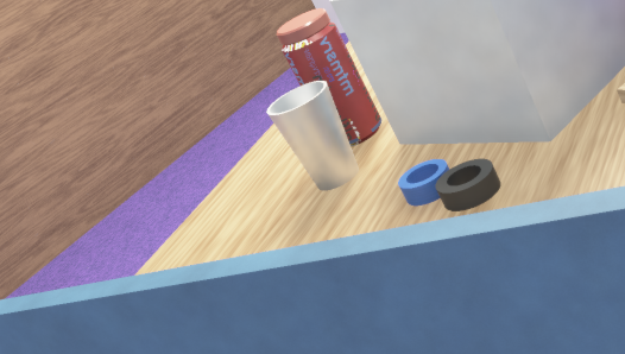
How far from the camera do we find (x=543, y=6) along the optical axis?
0.855m

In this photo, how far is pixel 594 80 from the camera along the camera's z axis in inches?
35.42

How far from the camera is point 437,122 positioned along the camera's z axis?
37.66 inches

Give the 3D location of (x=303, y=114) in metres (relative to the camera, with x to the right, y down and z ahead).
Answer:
(-0.009, -0.061, 0.958)

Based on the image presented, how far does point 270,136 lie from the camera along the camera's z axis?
4.104 feet

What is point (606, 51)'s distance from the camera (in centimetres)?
91.1

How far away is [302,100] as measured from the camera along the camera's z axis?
1018mm

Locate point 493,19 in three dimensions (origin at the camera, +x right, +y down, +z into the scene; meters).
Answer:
(0.155, -0.134, 0.823)

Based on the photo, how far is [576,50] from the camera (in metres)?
0.883

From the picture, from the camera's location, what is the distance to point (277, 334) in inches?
22.74
